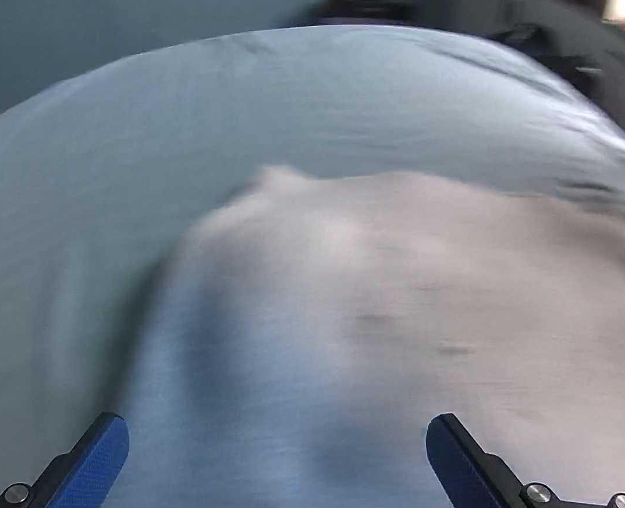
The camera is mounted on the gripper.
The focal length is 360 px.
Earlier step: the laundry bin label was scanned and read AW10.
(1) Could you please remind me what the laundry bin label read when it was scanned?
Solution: AW10
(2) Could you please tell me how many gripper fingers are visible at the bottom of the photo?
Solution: Two
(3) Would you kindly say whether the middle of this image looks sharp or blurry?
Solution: Blurry
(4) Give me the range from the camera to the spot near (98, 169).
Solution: It's about 375 mm away.
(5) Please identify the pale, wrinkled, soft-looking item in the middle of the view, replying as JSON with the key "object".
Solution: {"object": "a piece of fabric"}
